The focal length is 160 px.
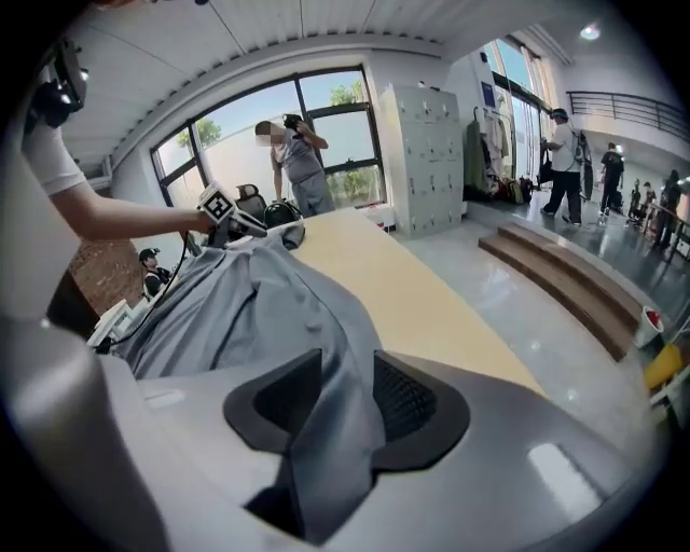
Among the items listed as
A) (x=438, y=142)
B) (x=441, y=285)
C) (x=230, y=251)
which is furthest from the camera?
(x=438, y=142)

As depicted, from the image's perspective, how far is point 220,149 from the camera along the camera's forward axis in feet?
5.277

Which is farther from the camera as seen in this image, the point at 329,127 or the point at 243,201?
the point at 329,127

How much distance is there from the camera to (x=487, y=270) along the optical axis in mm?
1263

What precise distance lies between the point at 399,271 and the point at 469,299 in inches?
46.30

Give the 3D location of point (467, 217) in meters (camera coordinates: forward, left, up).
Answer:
(2.176, -1.857, 0.879)

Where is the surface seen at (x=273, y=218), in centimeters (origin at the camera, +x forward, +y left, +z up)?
(147.8, 76.1, 53.9)

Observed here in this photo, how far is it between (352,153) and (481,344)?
2.573 metres

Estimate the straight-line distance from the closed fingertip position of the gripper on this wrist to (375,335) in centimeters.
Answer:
9.4

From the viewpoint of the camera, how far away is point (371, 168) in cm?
221.1

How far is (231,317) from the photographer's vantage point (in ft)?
0.795

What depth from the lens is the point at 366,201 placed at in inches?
97.62

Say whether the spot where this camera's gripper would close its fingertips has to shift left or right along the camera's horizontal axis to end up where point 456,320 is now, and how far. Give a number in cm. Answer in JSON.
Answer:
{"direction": "right", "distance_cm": 13.7}

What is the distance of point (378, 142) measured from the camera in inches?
75.76

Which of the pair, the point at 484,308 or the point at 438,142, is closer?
the point at 484,308

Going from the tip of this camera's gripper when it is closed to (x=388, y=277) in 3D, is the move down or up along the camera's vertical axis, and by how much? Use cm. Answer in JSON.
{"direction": "up", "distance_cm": 4.4}

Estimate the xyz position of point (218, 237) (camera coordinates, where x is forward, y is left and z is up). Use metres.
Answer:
(0.349, 0.342, 0.091)

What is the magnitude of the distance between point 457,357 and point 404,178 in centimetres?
195.0

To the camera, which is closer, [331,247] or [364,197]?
[331,247]

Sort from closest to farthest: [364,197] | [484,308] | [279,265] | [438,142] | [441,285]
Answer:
[441,285] → [279,265] → [484,308] → [438,142] → [364,197]

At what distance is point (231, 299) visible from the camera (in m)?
0.281

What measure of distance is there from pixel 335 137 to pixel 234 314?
2.516 meters

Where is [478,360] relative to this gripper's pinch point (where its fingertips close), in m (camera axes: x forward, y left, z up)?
(0.020, -0.136, -0.036)

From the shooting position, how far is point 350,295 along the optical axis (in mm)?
249

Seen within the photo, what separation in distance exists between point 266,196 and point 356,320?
2571 mm

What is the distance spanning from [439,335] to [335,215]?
70.7 centimetres

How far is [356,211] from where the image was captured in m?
0.720
